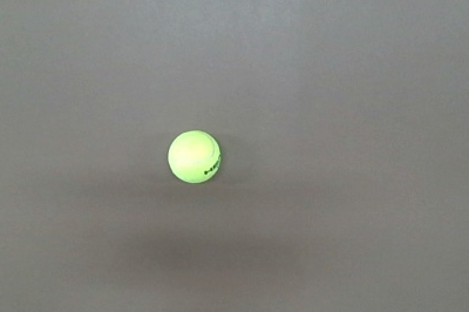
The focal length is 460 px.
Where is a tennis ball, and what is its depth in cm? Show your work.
Location: (196, 156)
Endpoints: (168, 157), (221, 157)
Apparent size = 221 - 168 = 53 px
Real size ~ 6.5 cm
Depth = focal length * real size / apparent size = 460 * 6.5 / 53 = 56.4 cm
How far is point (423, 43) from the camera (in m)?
0.570
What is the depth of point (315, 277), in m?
0.642
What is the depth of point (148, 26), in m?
0.574
